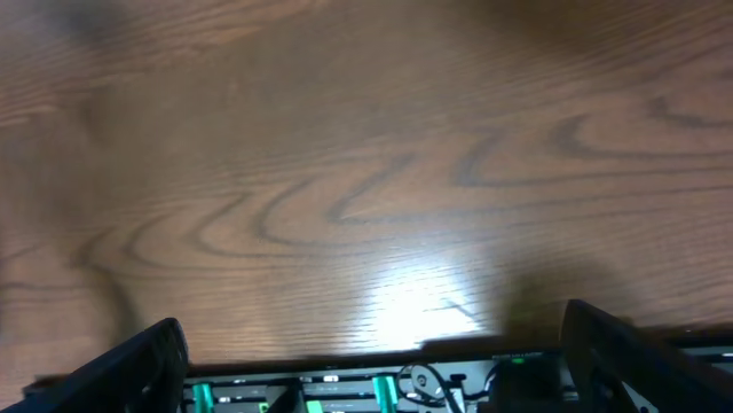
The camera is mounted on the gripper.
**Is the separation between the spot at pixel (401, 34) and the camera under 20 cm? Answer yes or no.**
No

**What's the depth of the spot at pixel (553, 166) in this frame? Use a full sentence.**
The camera is separated from the spot at pixel (553, 166) by 34.1 cm.

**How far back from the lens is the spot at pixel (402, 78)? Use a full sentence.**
Along the camera's viewing axis, the spot at pixel (402, 78) is 37.6 cm out.

